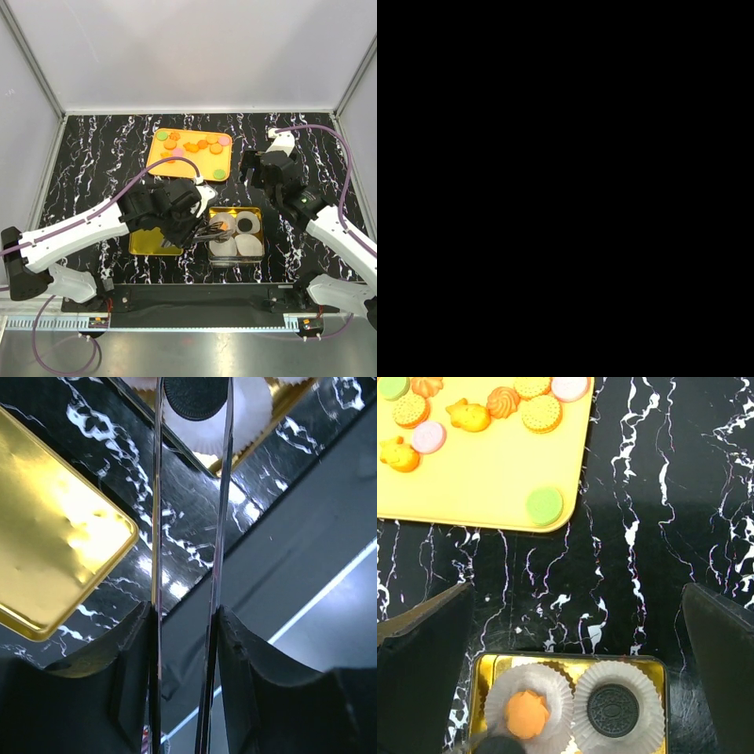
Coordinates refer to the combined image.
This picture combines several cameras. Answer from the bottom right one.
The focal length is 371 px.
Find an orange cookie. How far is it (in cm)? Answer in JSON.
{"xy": [523, 714], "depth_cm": 34.0}
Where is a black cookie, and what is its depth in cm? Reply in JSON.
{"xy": [608, 712], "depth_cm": 33.3}
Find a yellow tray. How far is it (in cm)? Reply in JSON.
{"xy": [484, 488], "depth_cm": 43.1}
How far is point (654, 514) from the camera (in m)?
0.391
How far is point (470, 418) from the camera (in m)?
0.444
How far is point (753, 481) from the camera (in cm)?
38.3
